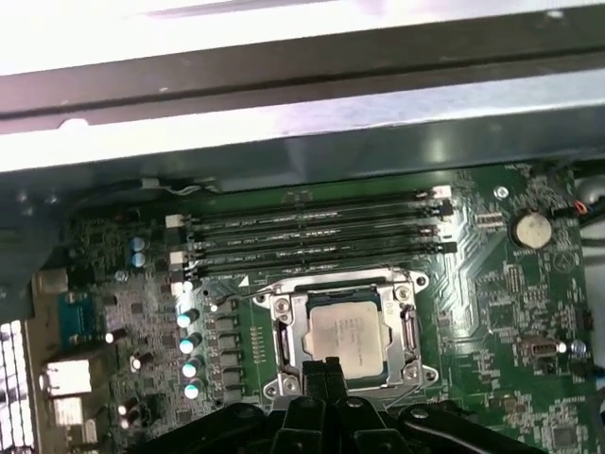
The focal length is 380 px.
From the cpu cover at (295, 331) to the coin cell battery at (531, 230) it is 15cm.
The direct distance between the motherboard at (492, 313) and the surface at (548, 254) works out to 5cm.
Between the cpu cover at (295, 331) and the surface at (542, 69), the greater distance from the camera belongs to the cpu cover at (295, 331).
In camera coordinates, the coin cell battery at (531, 230) has a depth of 21cm.
The actual distance between the surface at (354, 376) and the surface at (460, 392) is close to 7cm.
As the crow flies, the surface at (542, 69) to the surface at (227, 178) is 16cm.
Weighing the motherboard at (492, 313) against the surface at (277, 87) for camera distance, the nearer is the surface at (277, 87).
